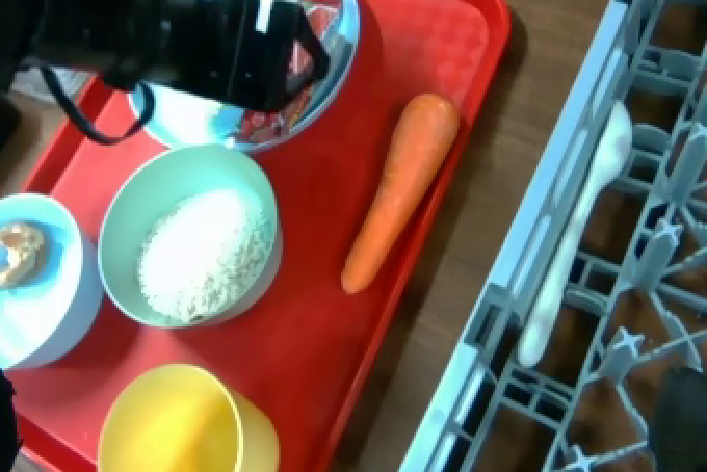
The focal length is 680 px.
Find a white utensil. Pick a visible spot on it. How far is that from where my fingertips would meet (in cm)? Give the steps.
Where the fingertips would meet: at (328, 398), depth ≈ 9.5 cm
White utensil: at (616, 140), depth ≈ 36.9 cm
Ahead = object depth − fingertip depth = 36.9 − 9.5 = 27.4 cm
Right of the fingertips ≈ 15.7 cm
Down from the fingertips ≈ -4.0 cm
Straight-line distance = √(ahead² + right² + down²) = √(27.4² + 15.7² + (-4.0)²) = 31.8 cm
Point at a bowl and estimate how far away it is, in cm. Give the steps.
Location: (15, 327)
Edges: (13, 196), (13, 369)
Apparent size = 369 − 196 = 173 px
Actual size ≈ 11.5 cm
Depth = focal length × actual size / apparent size = 680 × 11.5 / 173 = 45.2 cm
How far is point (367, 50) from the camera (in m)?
0.490
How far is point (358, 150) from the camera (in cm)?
45.5
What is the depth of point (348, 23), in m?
0.486
